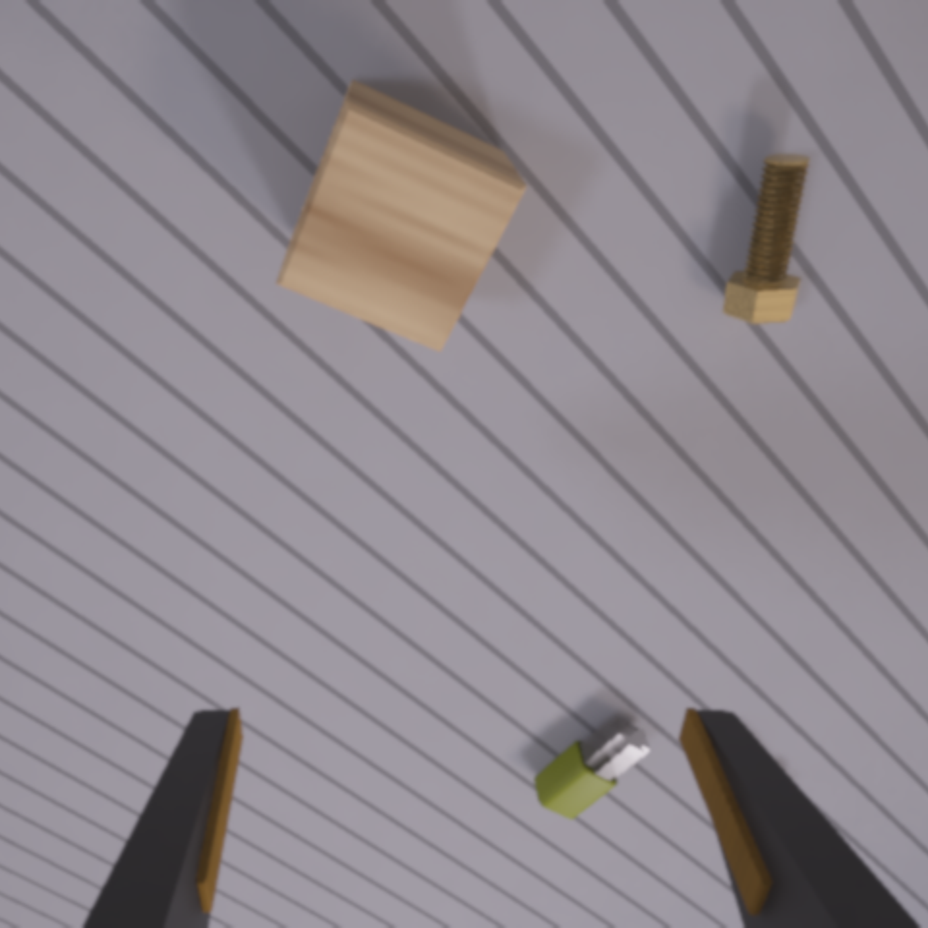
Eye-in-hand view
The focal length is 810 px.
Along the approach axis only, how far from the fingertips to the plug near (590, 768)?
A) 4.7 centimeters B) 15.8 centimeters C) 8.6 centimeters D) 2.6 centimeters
C
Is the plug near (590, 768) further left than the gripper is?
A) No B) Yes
A
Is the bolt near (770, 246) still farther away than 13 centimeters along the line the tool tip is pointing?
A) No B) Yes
A
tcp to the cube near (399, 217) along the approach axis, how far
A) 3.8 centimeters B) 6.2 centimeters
B
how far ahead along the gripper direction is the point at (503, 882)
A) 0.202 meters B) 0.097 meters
B
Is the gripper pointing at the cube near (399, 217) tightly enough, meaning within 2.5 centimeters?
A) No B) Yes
A
